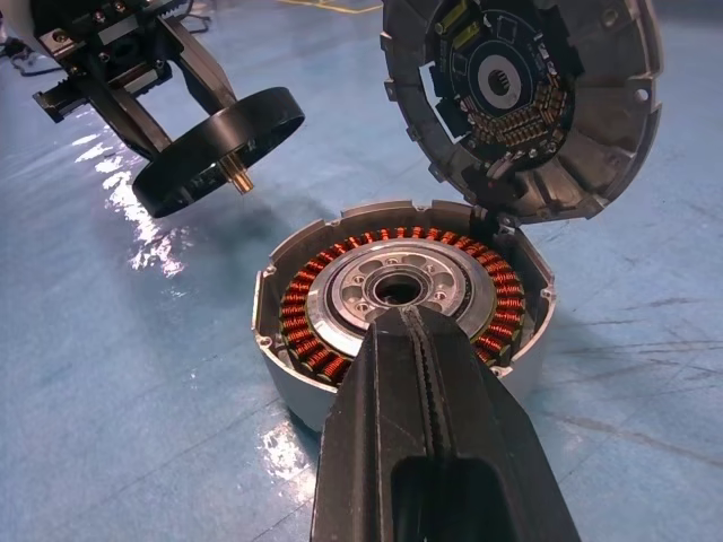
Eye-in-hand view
pixel (194,421) camera depth = 0.150 meters
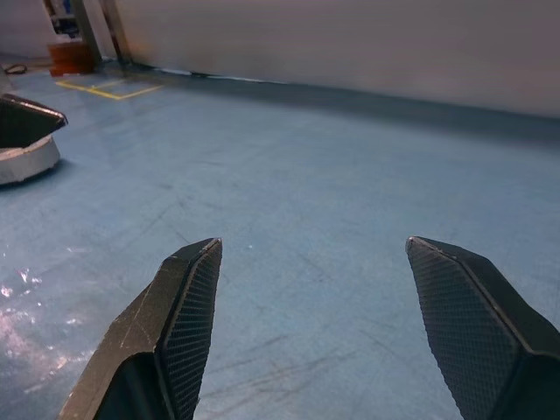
pixel (459,178) camera depth = 0.340 meters
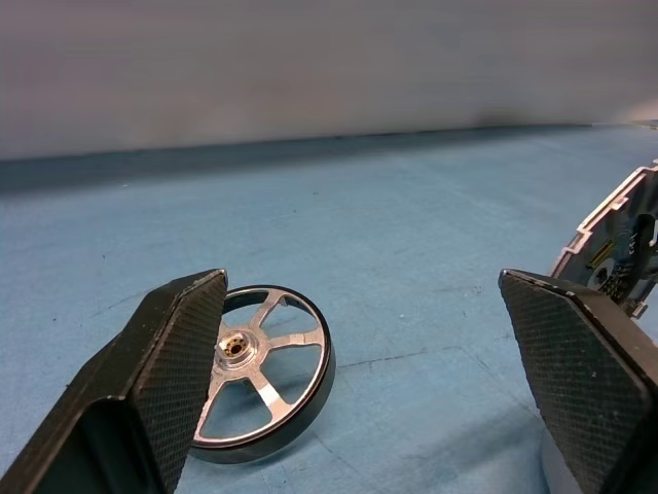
pixel (591,349) camera depth = 0.069 meters
